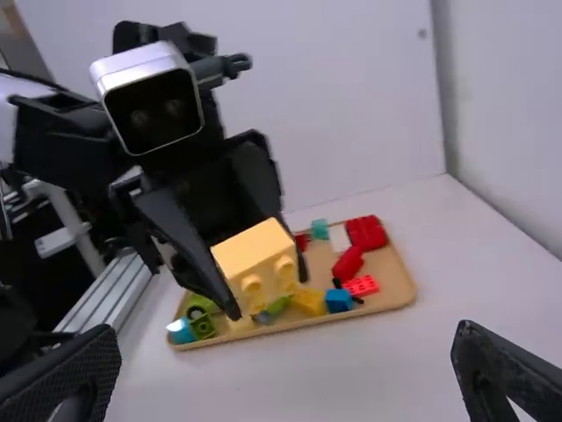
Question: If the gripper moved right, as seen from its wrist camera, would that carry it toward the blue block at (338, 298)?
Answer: yes

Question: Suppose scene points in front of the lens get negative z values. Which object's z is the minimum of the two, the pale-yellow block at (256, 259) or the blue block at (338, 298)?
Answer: the blue block

